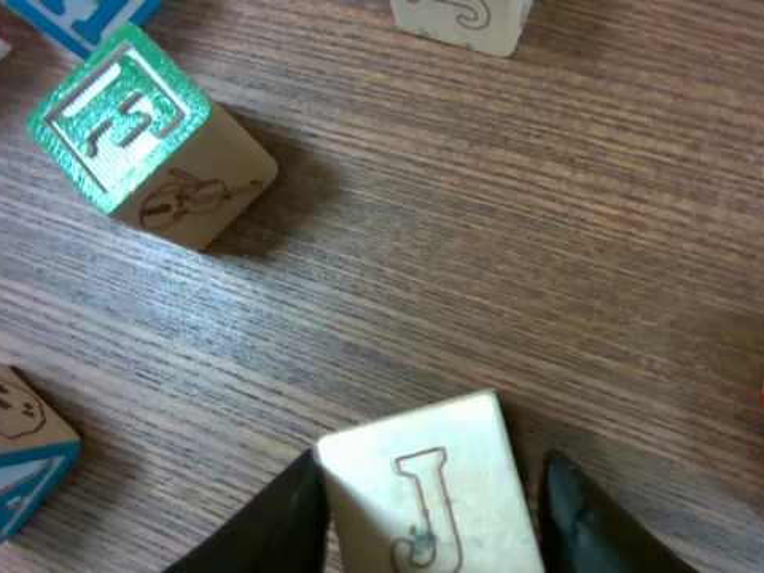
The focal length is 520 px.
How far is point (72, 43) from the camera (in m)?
0.126
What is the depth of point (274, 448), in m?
0.114
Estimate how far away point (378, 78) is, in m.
0.126
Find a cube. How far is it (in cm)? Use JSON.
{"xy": [156, 153], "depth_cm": 9.5}
